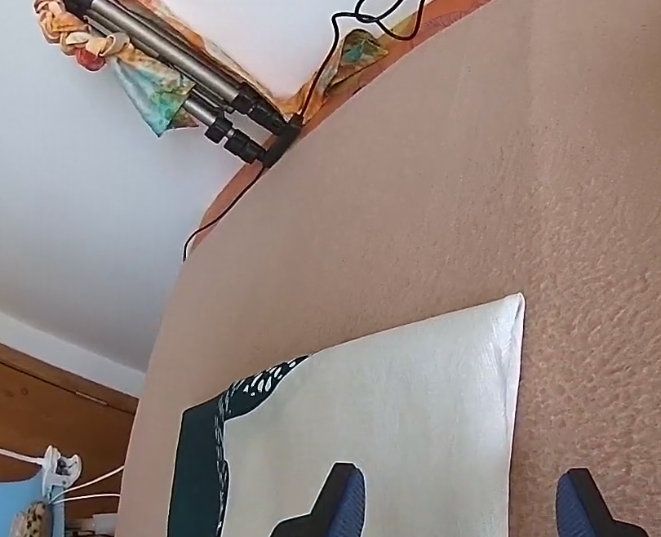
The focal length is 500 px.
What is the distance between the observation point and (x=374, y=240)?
0.863 ft

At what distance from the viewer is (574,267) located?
151mm

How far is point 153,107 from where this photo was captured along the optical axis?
488mm

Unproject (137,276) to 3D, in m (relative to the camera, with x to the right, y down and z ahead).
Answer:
(-0.426, 0.003, 1.049)

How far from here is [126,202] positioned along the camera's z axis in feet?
2.632

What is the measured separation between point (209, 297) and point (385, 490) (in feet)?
1.186

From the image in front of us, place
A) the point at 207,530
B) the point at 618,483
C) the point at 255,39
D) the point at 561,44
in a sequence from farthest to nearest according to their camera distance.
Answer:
the point at 255,39 > the point at 207,530 > the point at 561,44 > the point at 618,483

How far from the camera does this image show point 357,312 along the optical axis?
246 millimetres

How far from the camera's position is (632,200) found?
5.72 inches

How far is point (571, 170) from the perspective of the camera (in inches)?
6.81

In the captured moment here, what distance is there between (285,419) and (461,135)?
0.163 meters

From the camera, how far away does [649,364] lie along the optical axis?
0.116m

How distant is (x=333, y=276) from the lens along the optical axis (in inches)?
11.16

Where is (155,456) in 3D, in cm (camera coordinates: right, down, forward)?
(-18.8, 18.0, 47.1)

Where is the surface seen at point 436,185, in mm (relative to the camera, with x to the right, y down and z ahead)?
(50, -41, 239)

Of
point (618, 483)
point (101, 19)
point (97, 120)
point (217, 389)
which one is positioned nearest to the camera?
point (618, 483)

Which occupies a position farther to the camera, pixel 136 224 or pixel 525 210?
pixel 136 224

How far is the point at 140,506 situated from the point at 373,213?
1.327 ft

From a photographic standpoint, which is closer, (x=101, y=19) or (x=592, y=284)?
(x=592, y=284)

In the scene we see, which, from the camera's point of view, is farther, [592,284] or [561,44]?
[561,44]

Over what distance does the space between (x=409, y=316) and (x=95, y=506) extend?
1.157 m

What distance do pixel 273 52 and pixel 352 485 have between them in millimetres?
487

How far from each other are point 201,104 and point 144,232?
1.416ft
